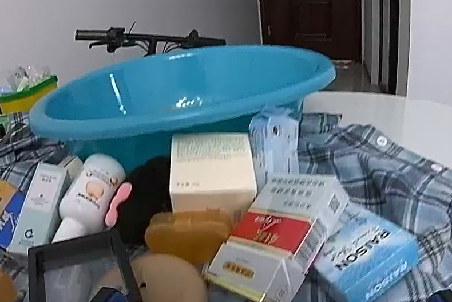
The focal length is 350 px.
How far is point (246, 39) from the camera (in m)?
3.331
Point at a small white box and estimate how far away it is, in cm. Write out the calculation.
Location: (213, 175)
Endpoints: (170, 177), (254, 177)
Size in the image = 254 − 170 = 84 px
True size ≈ 5.6 cm
Distance from the camera = focal length × true size / size in the image = 350 × 5.6 / 84 = 23.3 cm
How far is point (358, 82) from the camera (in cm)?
325.3
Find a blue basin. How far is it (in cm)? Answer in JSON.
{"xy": [229, 89], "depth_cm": 49.9}
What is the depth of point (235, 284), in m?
0.190
